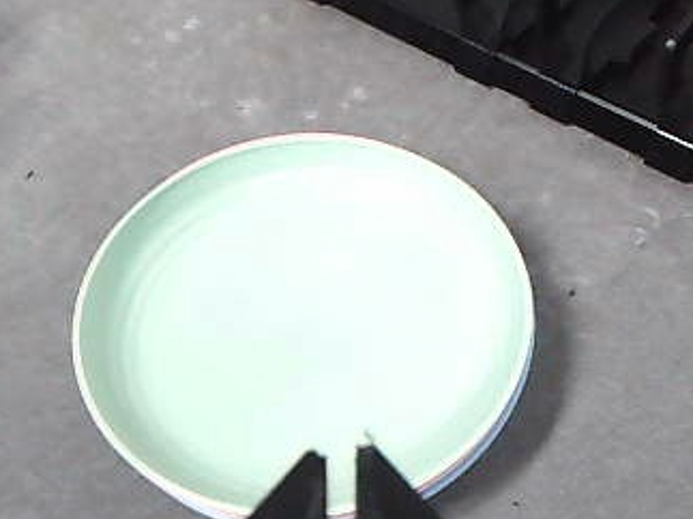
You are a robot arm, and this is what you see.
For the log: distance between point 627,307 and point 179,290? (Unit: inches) ~8 in
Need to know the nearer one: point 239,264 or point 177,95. Point 239,264
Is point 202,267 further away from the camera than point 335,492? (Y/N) Y
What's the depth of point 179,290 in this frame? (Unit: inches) ~18 in
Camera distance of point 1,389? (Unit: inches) ~18 in
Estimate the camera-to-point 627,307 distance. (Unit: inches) ~18 in
